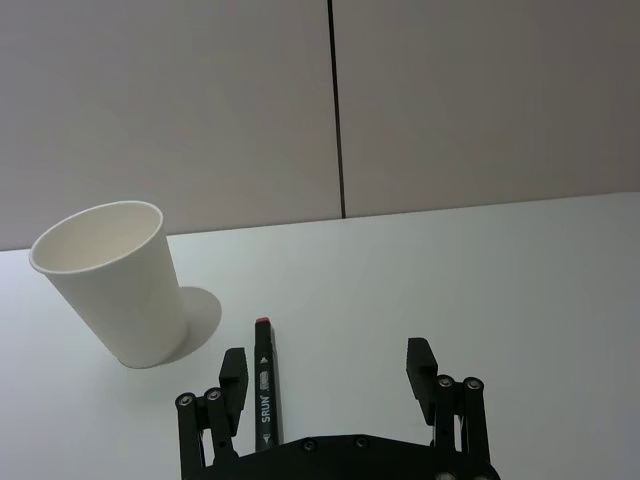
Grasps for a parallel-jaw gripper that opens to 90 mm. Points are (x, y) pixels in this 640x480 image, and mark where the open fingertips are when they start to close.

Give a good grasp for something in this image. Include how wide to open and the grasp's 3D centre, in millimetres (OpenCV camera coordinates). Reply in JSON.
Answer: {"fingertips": [[60, 311], [170, 235]], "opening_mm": 90, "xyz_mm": [-138, 20, 275]}

